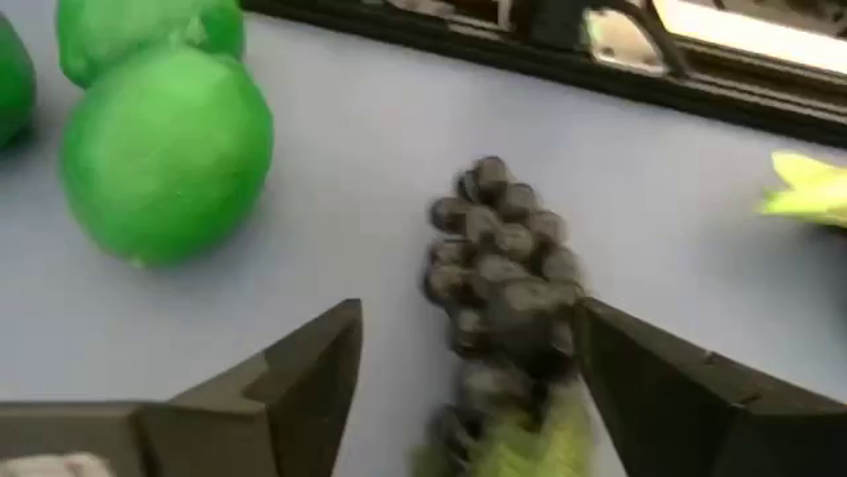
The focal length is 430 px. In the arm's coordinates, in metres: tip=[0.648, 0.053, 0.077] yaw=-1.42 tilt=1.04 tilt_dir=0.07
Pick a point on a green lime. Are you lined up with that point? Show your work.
Green lime: at (168, 145)
Going straight down, the gripper lands at: (431, 392)
Offset right in the picture ≈ -0.089 m
Offset up in the picture ≈ 0.047 m
Picture right, in the arm's axes = (cos(yaw), sin(yaw)) = (cos(-1.42), sin(-1.42)) = (0.150, -0.989)
Picture up, in the arm's axes = (-sin(yaw), cos(yaw)) = (0.989, 0.150)
Move = offset right × picture right + offset up × picture up = -0.089 × (0.150, -0.989) + 0.047 × (0.989, 0.150) = (0.033, 0.095) m
Target = tip + move = (0.648, 0.053) + (0.033, 0.095) = (0.681, 0.148) m
Length of the move = √(0.033² + 0.095²) = 0.101 m
Lined up (within 0.02 m)? 0.101 ≥ 0.02, so no
